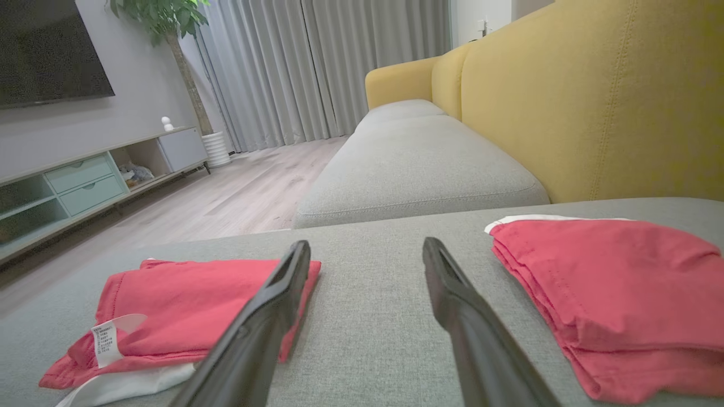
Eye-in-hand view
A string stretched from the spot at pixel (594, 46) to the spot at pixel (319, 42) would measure 343 cm.
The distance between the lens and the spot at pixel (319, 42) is 319 cm.
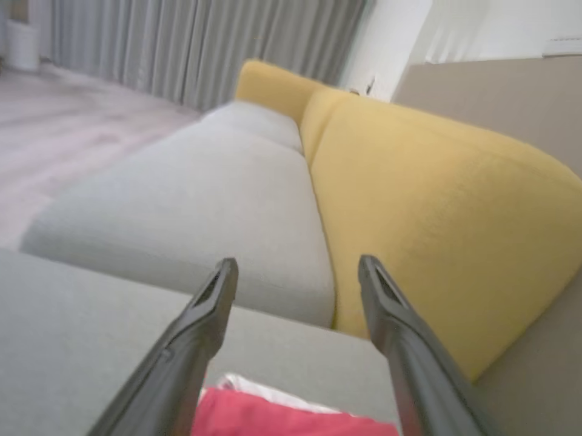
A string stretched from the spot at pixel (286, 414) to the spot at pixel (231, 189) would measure 59 cm.
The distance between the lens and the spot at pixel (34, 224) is 48 cm.
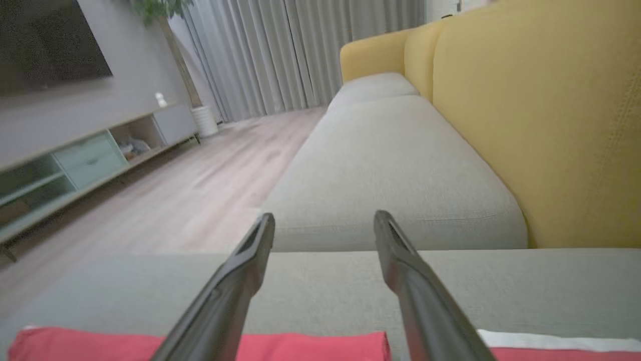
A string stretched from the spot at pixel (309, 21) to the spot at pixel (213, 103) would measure 176 cm.
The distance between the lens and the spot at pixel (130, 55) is 242 cm.
